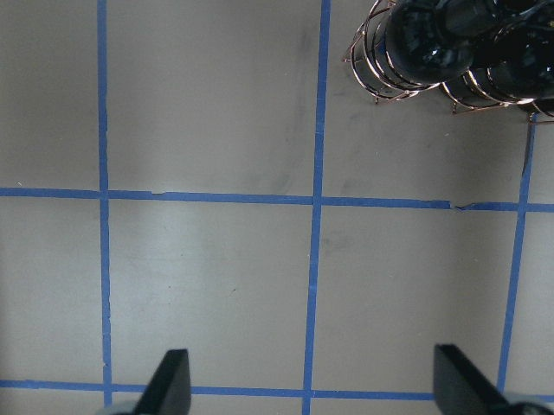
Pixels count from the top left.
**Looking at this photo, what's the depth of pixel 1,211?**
46.2 cm

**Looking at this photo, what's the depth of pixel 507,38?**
29.2 cm

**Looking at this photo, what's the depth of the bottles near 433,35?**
26.4 cm

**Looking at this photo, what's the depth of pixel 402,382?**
49.1 cm

